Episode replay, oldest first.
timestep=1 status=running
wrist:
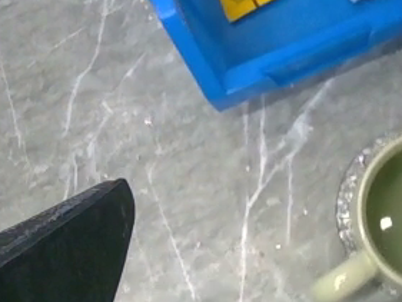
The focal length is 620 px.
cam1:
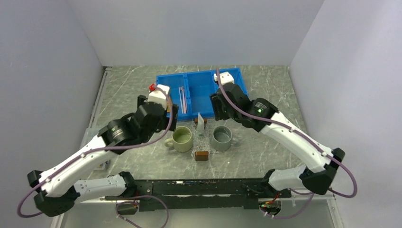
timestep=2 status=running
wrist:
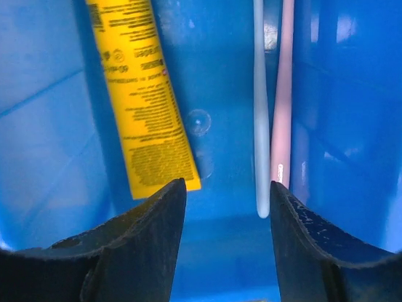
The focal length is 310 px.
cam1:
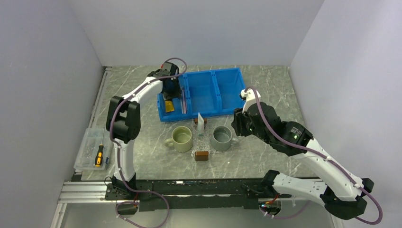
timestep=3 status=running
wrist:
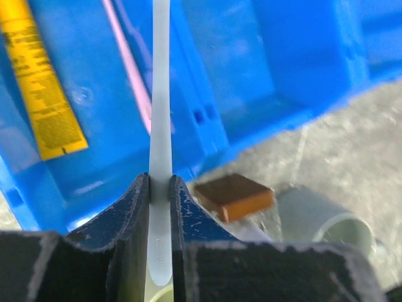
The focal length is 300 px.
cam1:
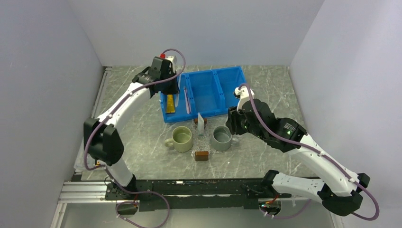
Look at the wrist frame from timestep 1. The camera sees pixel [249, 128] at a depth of 44.0 cm.
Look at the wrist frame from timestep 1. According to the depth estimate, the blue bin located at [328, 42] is 38.0 cm from the camera.
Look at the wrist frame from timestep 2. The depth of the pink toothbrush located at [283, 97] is 19.6 cm.
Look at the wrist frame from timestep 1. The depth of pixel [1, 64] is 49.9 cm.
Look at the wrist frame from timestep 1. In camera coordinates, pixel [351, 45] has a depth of 38.8 cm.
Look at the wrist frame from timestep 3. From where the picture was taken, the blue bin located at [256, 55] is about 36.3 cm away.
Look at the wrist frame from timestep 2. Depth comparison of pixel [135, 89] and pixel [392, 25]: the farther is pixel [135, 89].
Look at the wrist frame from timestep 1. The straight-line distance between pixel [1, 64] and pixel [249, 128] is 19.6 cm.
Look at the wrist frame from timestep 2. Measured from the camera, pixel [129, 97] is 17.4 cm away.
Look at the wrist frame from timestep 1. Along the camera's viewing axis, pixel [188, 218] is 44.1 cm out.
